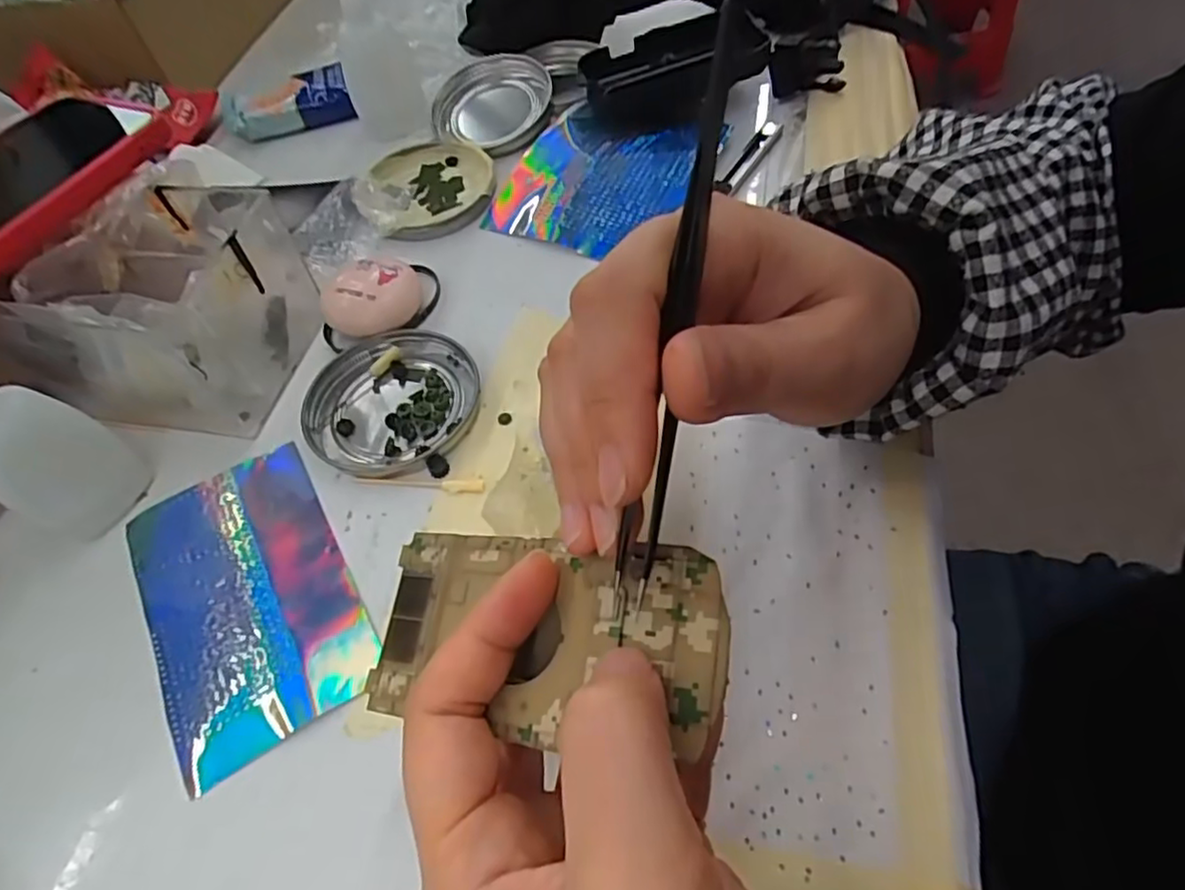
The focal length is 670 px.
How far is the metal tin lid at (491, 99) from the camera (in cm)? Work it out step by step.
Endpoints: (432, 105), (551, 105)
Actual size ≈ 7.6 cm
Size in pixels = 551 - 432 = 119 px
Distance from the camera = focal length × actual size / size in pixels = 670 × 7.6 / 119 = 42.8 cm
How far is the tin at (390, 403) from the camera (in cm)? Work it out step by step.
Endpoints: (302, 405), (479, 403)
Actual size ≈ 8.2 cm
Size in pixels = √((479 - 302)² + (405 - 403)²) = 177 px
Distance from the camera = focal length × actual size / size in pixels = 670 × 8.2 / 177 = 31.0 cm
